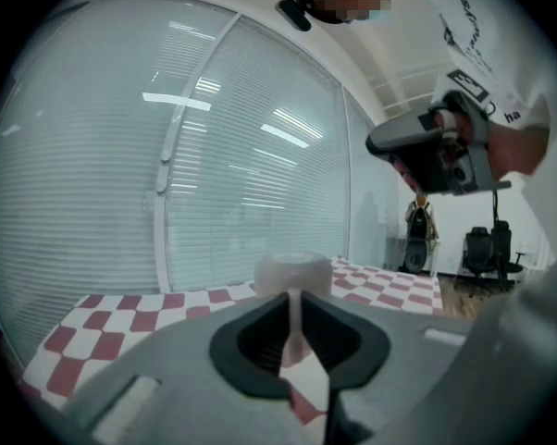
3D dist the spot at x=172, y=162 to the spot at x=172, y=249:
287 mm
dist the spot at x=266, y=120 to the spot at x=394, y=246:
2836 mm
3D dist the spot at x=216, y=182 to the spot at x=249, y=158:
177 mm
